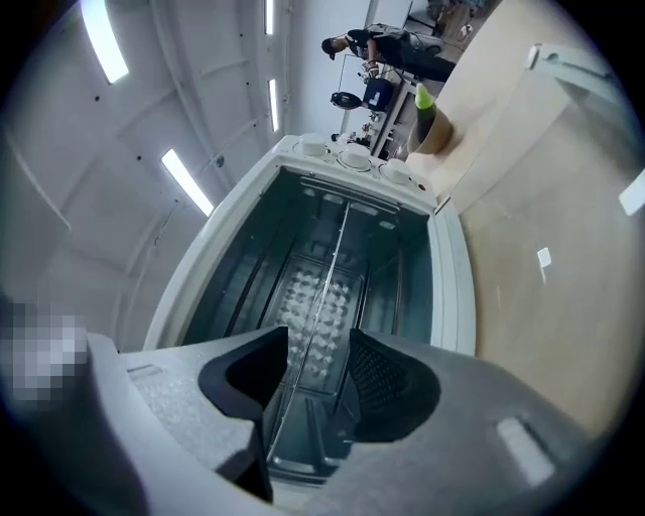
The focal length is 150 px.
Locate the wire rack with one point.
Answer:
[331,295]

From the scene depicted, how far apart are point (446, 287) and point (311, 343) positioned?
11.33 inches

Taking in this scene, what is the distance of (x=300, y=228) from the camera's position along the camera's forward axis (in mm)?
304

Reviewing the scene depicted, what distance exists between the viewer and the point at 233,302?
15.9 centimetres

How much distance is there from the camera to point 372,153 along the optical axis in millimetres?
1219

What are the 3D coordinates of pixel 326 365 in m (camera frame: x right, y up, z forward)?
(0.013, -0.242, 0.293)

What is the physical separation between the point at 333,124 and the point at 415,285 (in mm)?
5063

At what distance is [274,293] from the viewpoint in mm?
338

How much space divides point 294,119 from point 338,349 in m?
5.452

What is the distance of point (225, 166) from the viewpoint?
2723 mm

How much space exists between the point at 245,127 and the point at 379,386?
4349mm

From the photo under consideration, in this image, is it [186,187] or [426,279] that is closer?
[426,279]

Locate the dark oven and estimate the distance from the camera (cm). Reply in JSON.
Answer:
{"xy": [332, 181], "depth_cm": 18.7}

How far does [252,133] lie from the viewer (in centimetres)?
300.7

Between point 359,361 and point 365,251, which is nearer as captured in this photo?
point 359,361

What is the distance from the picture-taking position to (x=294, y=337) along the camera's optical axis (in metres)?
0.313

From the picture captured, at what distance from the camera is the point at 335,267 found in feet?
1.289

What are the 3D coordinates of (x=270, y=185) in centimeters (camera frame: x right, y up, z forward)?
(-6.1, 8.6, 17.3)

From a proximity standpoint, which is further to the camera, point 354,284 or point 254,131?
point 254,131
